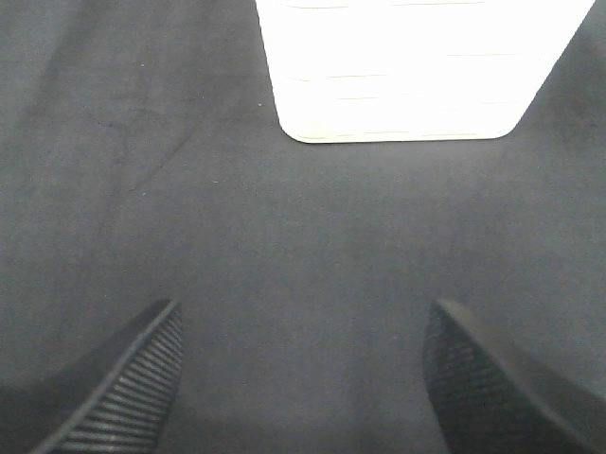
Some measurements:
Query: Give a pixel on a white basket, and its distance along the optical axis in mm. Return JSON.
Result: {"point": [418, 75], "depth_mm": 351}
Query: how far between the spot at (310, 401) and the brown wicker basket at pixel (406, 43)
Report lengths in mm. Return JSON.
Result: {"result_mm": null}
